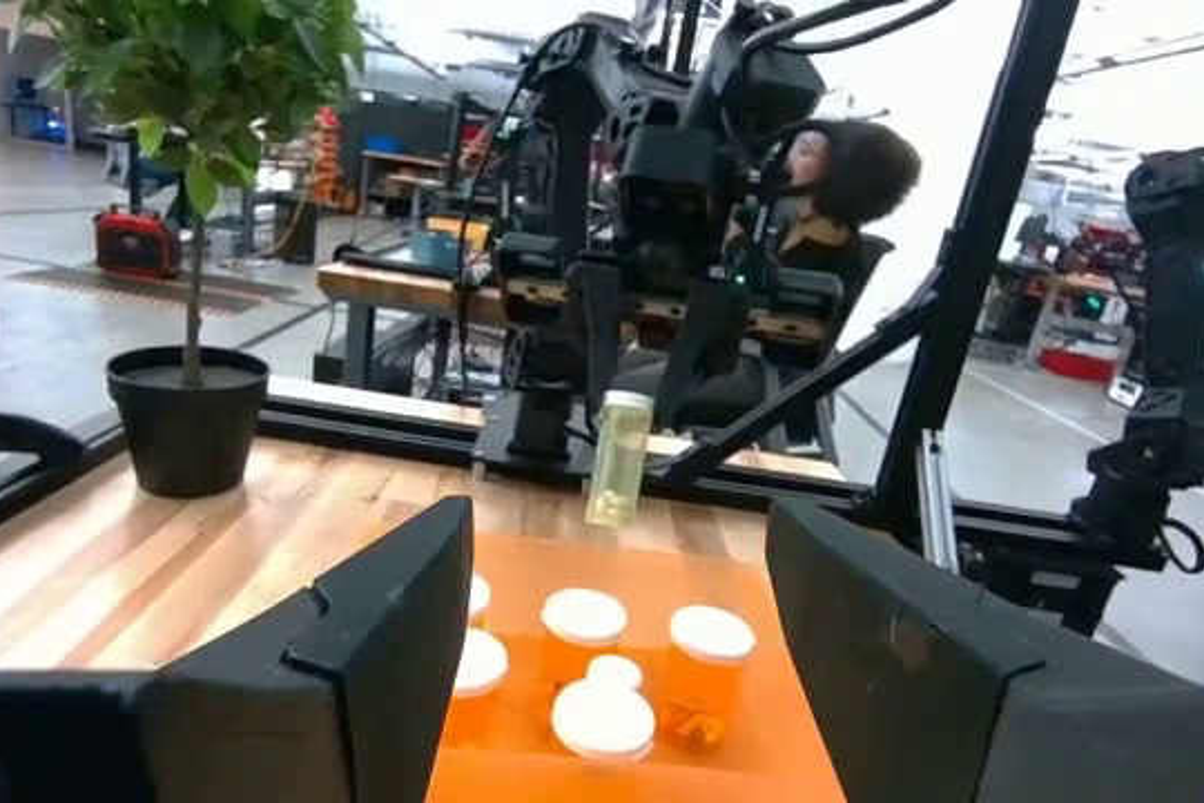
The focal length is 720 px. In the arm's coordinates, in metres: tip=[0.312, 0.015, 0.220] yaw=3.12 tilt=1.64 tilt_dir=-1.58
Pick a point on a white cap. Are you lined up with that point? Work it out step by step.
White cap: pixel (710, 632)
Going straight down, the gripper lands: below the image
Offset right in the image ≈ 0.092 m
Offset up in the image ≈ 0.248 m
Image right, in the arm's axes = (cos(yaw), sin(yaw)) = (cos(3.12), sin(3.12)) = (-1.000, 0.022)
Image up, in the arm's axes = (-sin(yaw), cos(yaw)) = (-0.022, -1.000)
Move = offset right * image right + offset up * image up = 0.092 * (-1.000, 0.022) + 0.248 * (-0.022, -1.000) = (-0.097, -0.246) m
Goal = tip + move = (0.312, 0.015) + (-0.097, -0.246) = (0.215, -0.231) m
Distance to move = sqrt((-0.097)^2 + (-0.246)^2) = 0.264 m
Lined up (within 0.02 m)? 0.264 >= 0.02, so no
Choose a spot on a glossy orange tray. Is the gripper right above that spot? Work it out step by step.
Glossy orange tray: pixel (770, 766)
Going straight down, the gripper lands: below the image
Offset right in the image ≈ 0.133 m
Offset up in the image ≈ 0.224 m
Image right, in the arm's axes = (cos(yaw), sin(yaw)) = (cos(3.12), sin(3.12)) = (-1.000, 0.022)
Image up, in the arm's axes = (-sin(yaw), cos(yaw)) = (-0.022, -1.000)
Move = offset right * image right + offset up * image up = 0.133 * (-1.000, 0.022) + 0.224 * (-0.022, -1.000) = (-0.138, -0.221) m
Goal = tip + move = (0.312, 0.015) + (-0.138, -0.221) = (0.174, -0.206) m
Distance to move = sqrt((-0.138)^2 + (-0.221)^2) = 0.261 m
Lined up (within 0.02 m)? 0.261 >= 0.02, so no
